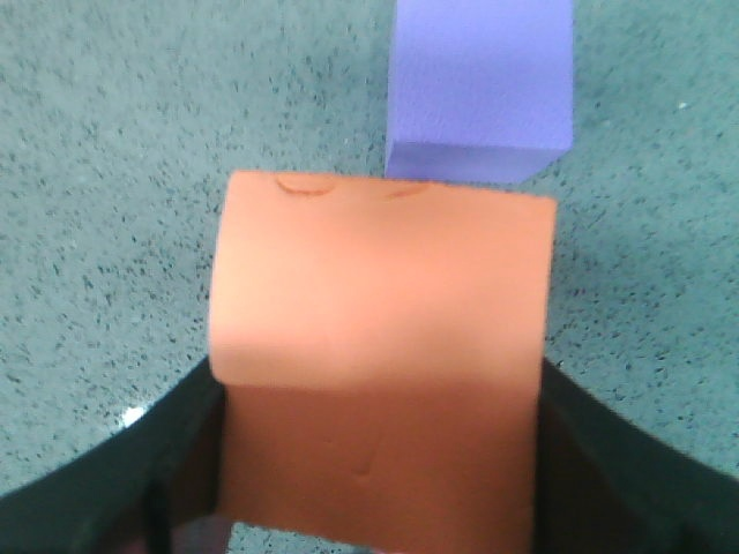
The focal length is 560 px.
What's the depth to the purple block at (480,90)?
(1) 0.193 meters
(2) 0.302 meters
1
